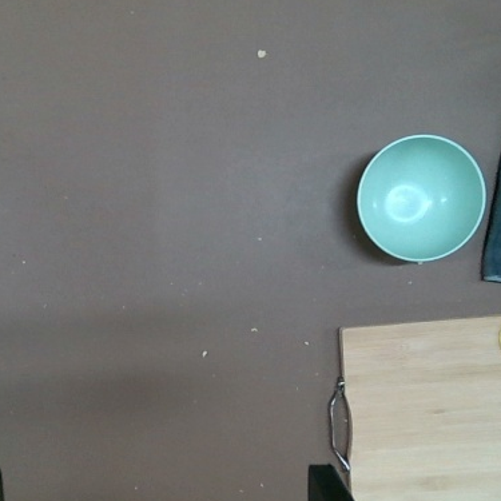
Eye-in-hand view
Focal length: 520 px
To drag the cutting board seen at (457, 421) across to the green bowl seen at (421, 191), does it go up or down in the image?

up

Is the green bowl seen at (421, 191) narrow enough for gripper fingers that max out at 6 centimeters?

no

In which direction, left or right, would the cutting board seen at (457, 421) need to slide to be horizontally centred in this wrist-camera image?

left

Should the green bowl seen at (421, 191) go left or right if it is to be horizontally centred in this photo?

left

